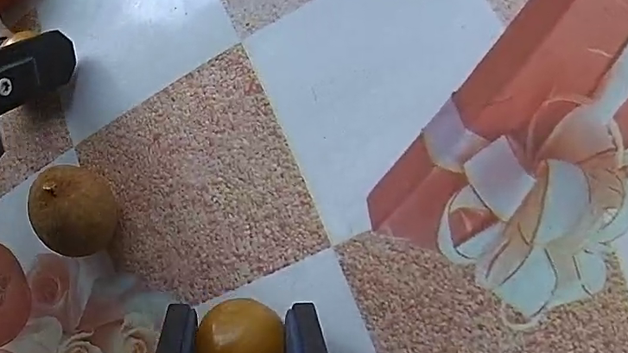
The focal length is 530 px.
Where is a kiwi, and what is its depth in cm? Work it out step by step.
Pixel: (75, 212)
Edge pixels: (69, 257), (77, 165)
Size in pixels = sqrt((77 - 69)^2 + (257 - 165)^2) = 92 px
Real size ≈ 2.6 cm
Distance = focal length * real size / size in pixels = 530 * 2.6 / 92 = 15.0 cm
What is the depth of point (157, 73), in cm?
16.0
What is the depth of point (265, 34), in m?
0.15
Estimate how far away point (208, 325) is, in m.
0.12
